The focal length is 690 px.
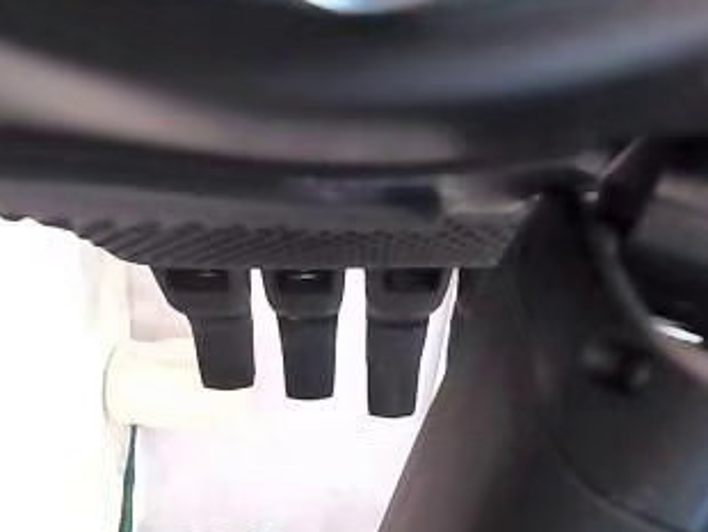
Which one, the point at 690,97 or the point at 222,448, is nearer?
the point at 690,97

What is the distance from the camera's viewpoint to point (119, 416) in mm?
582

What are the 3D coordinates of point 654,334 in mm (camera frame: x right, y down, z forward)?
(21, 5, 48)

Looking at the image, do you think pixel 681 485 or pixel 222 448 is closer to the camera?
pixel 681 485

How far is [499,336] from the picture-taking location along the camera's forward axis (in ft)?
0.193

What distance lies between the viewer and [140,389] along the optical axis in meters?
0.573

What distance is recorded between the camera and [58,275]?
50.3 cm

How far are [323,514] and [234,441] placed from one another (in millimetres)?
128

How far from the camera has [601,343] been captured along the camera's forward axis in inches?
1.95

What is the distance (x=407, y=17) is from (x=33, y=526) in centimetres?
52.0

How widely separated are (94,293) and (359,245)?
0.498 m

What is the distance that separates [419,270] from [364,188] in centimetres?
8.2

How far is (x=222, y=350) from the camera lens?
0.589 ft

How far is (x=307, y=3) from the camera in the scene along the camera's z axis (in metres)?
0.048

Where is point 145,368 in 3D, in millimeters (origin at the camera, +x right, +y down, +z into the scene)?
(-177, 87, 575)

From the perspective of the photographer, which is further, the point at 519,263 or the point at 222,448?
the point at 222,448

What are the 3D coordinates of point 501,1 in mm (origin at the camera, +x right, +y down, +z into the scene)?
(9, -16, 47)

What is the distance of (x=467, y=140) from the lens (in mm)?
53

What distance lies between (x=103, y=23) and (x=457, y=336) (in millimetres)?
38

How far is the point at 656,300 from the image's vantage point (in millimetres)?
55
